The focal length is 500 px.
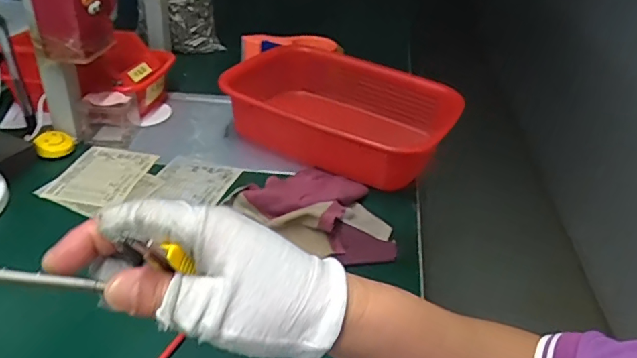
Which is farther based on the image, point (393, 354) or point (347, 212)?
point (347, 212)

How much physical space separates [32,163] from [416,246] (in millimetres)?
450

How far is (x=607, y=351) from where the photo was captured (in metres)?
0.295

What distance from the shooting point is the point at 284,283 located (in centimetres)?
22.9

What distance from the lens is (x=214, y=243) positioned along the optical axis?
0.225m

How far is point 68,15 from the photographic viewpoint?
526 millimetres

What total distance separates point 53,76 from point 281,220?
0.343m

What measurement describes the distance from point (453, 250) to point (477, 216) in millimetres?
176

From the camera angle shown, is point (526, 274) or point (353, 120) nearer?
point (353, 120)

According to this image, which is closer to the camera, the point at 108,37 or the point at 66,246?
the point at 66,246

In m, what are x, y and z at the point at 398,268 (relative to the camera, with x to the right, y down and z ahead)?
(0.078, 0.088, 0.489)

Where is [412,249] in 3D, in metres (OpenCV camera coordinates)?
(0.095, 0.072, 0.510)

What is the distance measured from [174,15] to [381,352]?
79.5 centimetres

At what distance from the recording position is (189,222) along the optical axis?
8.94 inches

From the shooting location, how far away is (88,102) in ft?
2.025

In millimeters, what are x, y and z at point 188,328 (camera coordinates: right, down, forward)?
(-57, 65, 218)

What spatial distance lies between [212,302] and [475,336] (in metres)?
0.170

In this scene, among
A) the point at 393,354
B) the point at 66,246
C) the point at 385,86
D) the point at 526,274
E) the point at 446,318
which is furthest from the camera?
the point at 526,274

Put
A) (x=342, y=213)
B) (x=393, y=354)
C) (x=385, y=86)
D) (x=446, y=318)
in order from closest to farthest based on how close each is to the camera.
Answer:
(x=393, y=354) → (x=446, y=318) → (x=342, y=213) → (x=385, y=86)

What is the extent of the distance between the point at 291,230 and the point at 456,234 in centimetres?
138.6

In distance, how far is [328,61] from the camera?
0.762m

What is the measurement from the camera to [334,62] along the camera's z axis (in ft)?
2.496

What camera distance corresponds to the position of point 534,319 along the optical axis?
1.777 metres
